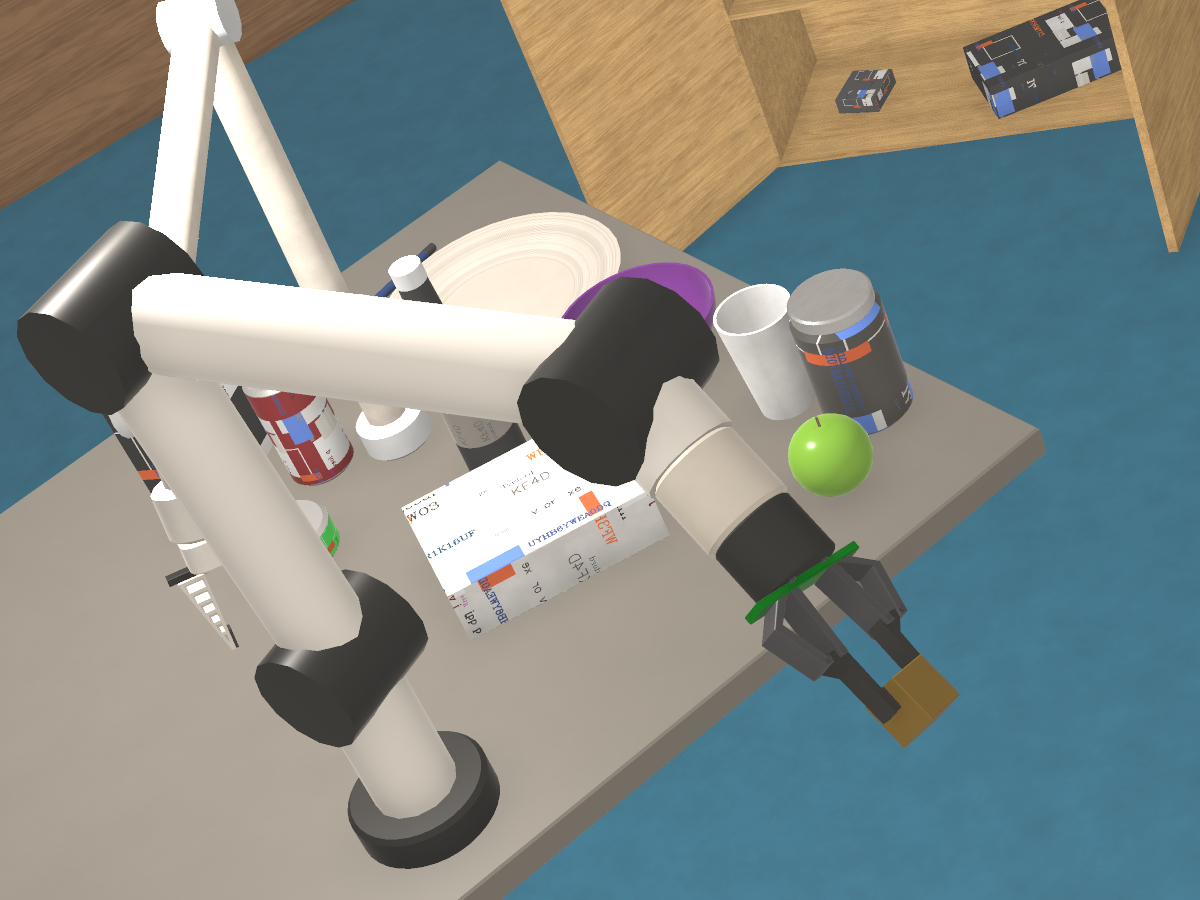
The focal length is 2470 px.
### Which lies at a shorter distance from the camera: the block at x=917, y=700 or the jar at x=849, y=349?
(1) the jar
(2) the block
(2)

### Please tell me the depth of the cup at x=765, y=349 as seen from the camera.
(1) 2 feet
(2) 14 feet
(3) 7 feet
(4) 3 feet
(3)

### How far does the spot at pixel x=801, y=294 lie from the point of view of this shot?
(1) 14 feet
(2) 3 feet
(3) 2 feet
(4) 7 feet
(4)

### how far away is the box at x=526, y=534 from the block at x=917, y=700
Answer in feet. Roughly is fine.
2 feet.

